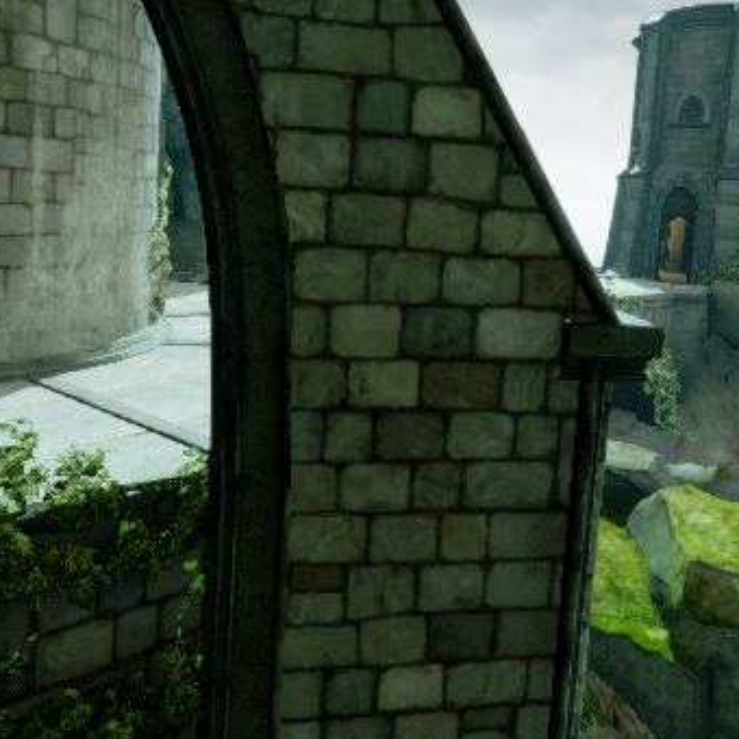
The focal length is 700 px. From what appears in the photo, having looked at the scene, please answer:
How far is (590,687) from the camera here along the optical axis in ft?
30.5

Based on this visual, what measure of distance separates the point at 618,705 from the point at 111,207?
919 cm

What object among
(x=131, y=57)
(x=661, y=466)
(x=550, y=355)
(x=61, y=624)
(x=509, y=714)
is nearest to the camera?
(x=550, y=355)

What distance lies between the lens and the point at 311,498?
159 inches

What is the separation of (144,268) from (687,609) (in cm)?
889

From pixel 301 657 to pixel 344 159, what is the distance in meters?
2.78

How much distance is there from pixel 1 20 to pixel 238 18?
19.7ft

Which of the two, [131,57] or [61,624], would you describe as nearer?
[61,624]

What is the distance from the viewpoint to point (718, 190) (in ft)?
72.5

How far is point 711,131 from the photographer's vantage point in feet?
73.7

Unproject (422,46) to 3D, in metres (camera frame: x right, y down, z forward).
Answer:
(0.28, -1.71, 3.44)

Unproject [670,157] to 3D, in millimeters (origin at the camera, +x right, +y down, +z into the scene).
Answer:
(11042, -7754, 23616)

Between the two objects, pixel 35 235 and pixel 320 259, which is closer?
pixel 320 259

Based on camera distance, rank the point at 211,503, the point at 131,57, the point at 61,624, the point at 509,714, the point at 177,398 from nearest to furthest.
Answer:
the point at 211,503
the point at 509,714
the point at 61,624
the point at 177,398
the point at 131,57

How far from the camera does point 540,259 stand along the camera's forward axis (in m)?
3.77

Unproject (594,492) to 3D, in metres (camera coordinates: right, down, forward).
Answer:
(1.38, 0.72, 4.26)

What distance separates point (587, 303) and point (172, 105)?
1588 centimetres

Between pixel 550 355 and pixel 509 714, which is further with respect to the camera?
pixel 509 714

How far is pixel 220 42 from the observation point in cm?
344

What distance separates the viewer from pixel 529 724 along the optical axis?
14.8ft

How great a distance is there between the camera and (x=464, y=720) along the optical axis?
4.44 m

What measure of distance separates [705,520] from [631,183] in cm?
1789

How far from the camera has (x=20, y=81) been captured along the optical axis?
8064 millimetres
